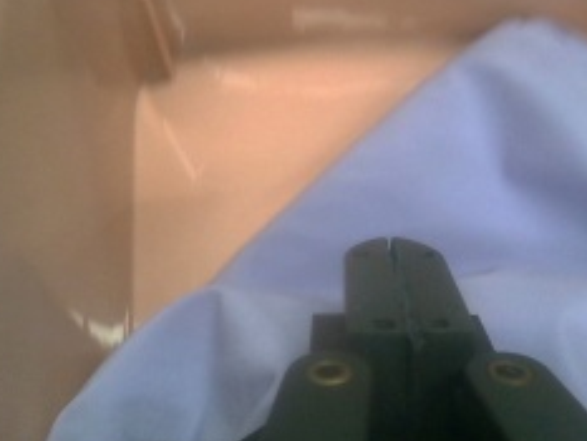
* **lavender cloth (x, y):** (583, 225)
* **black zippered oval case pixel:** Black zippered oval case not found
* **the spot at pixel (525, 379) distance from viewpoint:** 67 millimeters
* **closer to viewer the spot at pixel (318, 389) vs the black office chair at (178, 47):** Black office chair not visible
